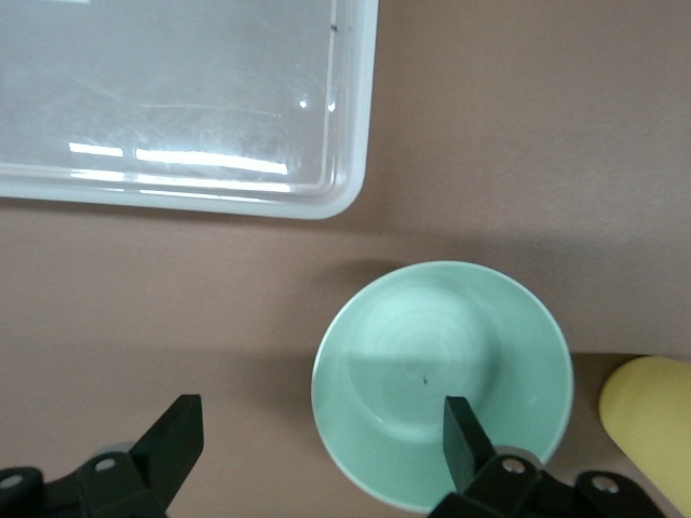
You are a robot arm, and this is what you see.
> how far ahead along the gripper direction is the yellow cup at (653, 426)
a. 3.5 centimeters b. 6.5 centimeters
a
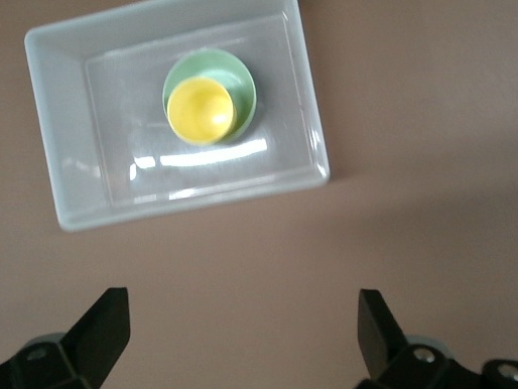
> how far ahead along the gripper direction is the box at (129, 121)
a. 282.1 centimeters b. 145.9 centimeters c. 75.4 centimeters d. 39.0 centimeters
d
